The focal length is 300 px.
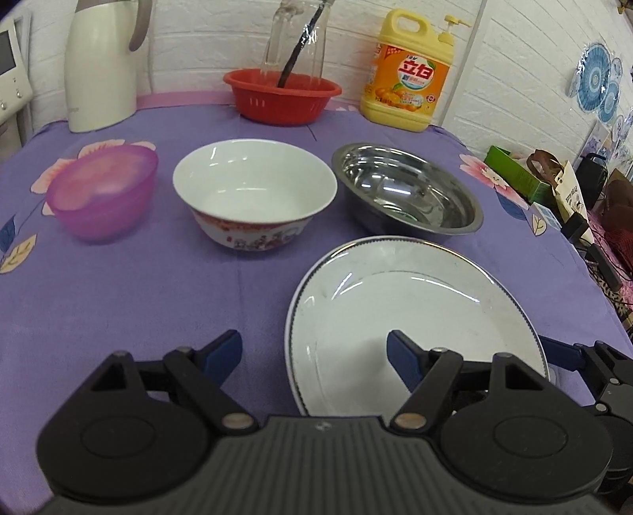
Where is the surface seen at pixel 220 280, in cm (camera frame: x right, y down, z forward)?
(-6.9, 1.1, 18.4)

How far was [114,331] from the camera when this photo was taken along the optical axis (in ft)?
0.46

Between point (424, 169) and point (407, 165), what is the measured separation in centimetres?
1.9

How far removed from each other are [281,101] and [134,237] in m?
0.27

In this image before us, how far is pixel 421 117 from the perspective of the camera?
497 mm

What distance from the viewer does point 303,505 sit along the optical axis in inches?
1.45

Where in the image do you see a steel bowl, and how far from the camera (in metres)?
(408, 194), 0.280 metres

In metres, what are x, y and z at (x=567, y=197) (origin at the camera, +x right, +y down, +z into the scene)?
(0.716, -0.197, 0.641)

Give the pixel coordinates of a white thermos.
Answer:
[102,63]

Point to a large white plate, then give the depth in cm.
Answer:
[411, 313], 19.0 cm

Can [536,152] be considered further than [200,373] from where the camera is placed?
Yes

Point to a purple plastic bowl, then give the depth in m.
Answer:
[102,190], 0.208 m

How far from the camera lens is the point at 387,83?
44.7 cm

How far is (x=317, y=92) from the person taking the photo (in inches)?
13.95

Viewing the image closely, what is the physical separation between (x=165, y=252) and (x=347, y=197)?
14.9cm

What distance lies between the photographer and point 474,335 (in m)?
0.19

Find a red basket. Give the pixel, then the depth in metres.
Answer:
(281,95), 0.343 metres

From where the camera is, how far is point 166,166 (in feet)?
0.87

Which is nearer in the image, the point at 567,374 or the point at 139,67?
the point at 567,374

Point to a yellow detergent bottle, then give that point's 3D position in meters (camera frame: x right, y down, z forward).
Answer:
(411, 75), at (0.151, -0.336, 0.434)

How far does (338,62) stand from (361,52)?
0.05 m

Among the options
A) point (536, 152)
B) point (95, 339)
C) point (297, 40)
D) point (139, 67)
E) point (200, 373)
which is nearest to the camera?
point (200, 373)

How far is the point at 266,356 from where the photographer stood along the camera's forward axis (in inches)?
6.14
